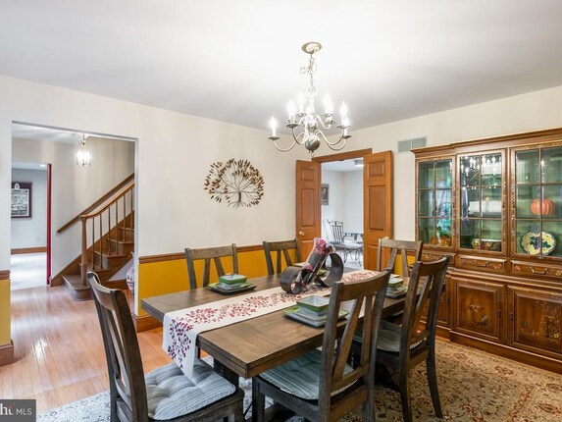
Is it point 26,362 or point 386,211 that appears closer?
point 26,362

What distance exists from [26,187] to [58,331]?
7362 millimetres

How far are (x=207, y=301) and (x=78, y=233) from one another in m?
5.12

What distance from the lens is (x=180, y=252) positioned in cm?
392

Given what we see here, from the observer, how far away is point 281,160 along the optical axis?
16.2 ft

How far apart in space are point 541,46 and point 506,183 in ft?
3.98

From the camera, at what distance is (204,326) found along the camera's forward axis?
1.64 metres

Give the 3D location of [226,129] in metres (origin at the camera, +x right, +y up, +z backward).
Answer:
(-0.72, 1.08, -4.30)

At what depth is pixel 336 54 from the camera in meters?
2.39

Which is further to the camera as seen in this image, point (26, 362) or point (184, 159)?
point (184, 159)

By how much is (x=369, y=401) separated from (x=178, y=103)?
326 cm

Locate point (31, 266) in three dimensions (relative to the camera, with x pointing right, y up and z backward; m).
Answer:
(-5.46, -1.22, -7.18)

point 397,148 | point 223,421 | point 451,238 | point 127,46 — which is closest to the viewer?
point 223,421

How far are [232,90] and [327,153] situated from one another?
2.28 meters

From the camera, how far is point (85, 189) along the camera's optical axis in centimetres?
615

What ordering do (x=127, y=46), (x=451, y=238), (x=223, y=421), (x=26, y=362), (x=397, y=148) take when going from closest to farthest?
(x=223, y=421) → (x=127, y=46) → (x=26, y=362) → (x=451, y=238) → (x=397, y=148)

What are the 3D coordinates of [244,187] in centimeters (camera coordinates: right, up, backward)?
(-50, 32, -451)

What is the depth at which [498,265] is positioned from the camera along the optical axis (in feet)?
10.1

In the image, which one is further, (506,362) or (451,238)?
(451,238)

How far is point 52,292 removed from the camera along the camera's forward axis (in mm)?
5185

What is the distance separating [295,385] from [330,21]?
2.05 metres

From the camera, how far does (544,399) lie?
235 centimetres

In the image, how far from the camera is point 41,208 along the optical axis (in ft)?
30.3
